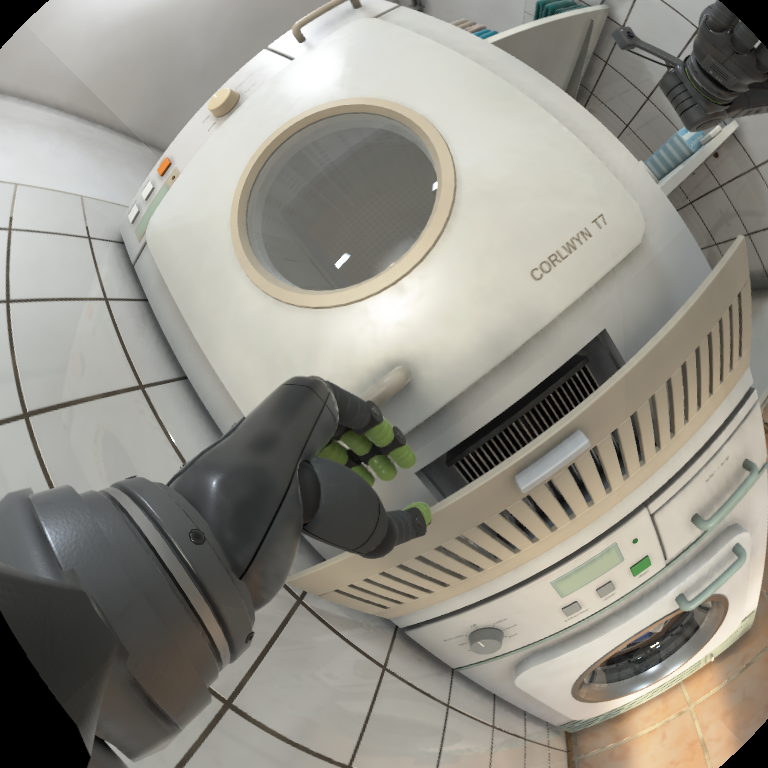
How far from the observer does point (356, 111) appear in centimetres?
23.4

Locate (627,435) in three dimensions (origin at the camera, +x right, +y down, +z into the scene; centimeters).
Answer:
(20.3, 4.3, 19.7)

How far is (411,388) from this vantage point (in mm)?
265

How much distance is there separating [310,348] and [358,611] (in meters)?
0.36

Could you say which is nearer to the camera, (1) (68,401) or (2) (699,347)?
(2) (699,347)

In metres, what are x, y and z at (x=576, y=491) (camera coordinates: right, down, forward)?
(0.170, 0.095, 0.223)

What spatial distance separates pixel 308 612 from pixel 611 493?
36.2 centimetres

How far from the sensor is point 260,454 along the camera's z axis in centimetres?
8.3

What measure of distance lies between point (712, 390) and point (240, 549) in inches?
15.58

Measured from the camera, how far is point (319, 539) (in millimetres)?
98

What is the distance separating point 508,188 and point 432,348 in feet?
0.53

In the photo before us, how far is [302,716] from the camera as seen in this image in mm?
171

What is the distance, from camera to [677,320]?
150mm

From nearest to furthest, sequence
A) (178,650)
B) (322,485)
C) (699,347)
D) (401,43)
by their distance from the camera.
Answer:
(178,650)
(322,485)
(699,347)
(401,43)

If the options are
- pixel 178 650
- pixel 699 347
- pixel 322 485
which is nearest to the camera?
pixel 178 650

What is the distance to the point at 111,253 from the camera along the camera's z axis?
0.35 meters

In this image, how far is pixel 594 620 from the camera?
0.916 feet

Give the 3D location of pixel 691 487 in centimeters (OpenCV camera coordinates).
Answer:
(37.0, 12.5, 22.1)

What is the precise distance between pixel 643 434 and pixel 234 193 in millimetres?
479

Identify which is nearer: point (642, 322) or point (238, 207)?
point (642, 322)

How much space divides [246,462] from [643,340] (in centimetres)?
33.8

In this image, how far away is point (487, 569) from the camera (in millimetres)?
278
